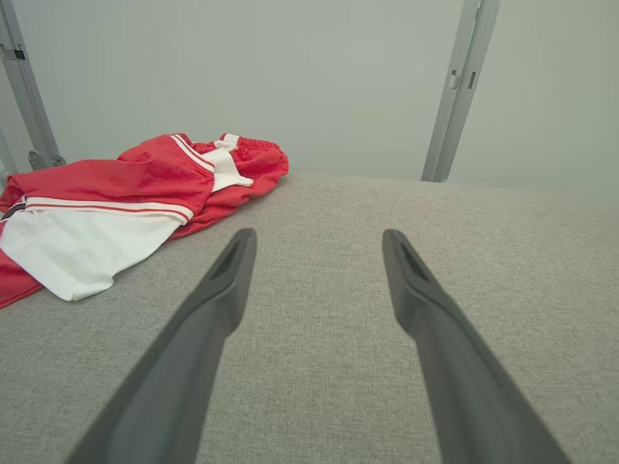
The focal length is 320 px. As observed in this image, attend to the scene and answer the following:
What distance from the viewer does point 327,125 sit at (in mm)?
704

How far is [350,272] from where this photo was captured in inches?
11.26

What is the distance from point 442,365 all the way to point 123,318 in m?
0.240

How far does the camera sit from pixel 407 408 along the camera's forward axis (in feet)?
0.644

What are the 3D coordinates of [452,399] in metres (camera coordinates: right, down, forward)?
(0.029, 0.034, 0.064)

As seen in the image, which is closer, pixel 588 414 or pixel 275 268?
pixel 588 414

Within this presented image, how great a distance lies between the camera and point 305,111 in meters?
0.684

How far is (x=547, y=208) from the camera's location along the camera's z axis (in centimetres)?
41.0

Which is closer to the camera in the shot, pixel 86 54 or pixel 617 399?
pixel 617 399

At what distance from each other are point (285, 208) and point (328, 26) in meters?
0.422

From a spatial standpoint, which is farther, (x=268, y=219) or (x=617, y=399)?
(x=268, y=219)

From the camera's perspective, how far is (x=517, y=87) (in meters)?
0.634

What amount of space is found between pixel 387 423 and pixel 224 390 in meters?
0.101

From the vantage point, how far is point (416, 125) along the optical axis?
0.701 meters

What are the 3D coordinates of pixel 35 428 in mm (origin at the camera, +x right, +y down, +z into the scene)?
(-156, 113, 174)

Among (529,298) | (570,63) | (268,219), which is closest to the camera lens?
(529,298)

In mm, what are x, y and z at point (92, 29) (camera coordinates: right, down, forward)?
(-429, -400, 592)

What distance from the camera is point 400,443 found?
181 millimetres

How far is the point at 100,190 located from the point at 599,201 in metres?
0.638

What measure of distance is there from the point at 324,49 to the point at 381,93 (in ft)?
0.491

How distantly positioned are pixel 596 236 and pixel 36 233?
1.914ft

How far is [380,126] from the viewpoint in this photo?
703 millimetres

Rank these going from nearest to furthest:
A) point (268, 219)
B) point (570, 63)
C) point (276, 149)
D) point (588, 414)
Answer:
point (588, 414)
point (268, 219)
point (276, 149)
point (570, 63)
